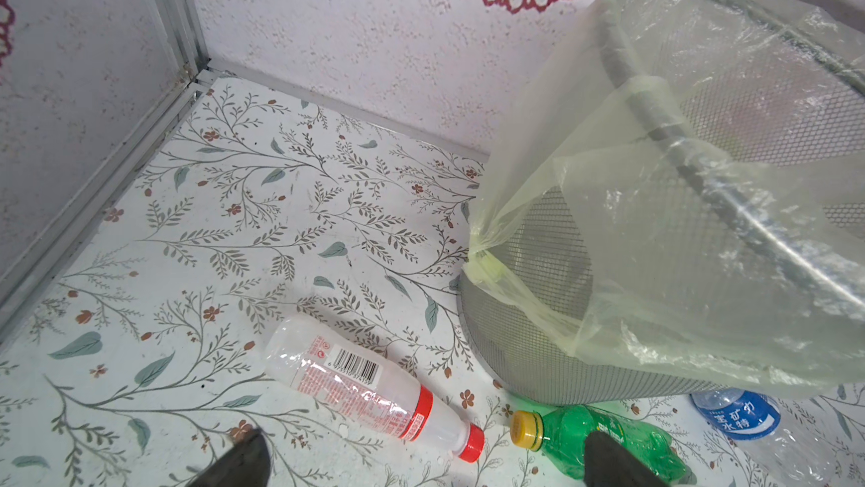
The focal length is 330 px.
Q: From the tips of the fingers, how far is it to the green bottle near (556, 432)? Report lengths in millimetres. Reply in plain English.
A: The gap is 263 mm.
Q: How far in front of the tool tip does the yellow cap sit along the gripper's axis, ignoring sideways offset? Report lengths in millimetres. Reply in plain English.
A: It's 140 mm.
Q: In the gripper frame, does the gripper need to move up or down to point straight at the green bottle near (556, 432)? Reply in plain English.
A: To aim directly at the green bottle near (556, 432), the end effector must shift, in its own frame, down.
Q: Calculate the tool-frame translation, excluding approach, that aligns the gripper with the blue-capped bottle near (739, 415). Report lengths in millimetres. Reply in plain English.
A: Move the gripper 338 mm to the right and 223 mm down.
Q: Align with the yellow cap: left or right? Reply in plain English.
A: It's right for the yellow cap.
